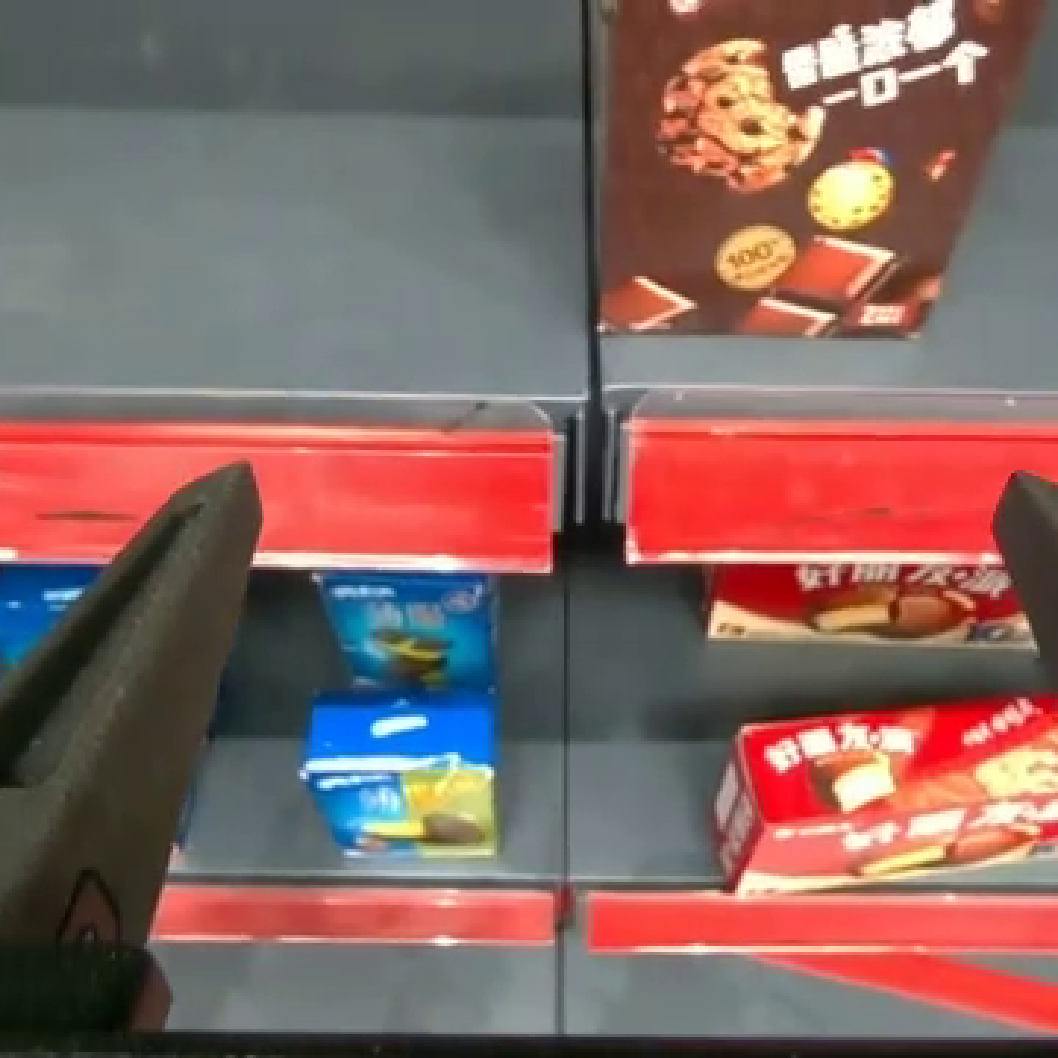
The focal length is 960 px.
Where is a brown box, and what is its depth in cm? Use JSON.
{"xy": [800, 119], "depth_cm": 21.4}
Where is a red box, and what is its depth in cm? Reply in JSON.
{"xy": [933, 789], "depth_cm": 50.2}
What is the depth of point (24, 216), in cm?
29.6
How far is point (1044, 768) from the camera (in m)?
0.51
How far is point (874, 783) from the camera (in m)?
0.50
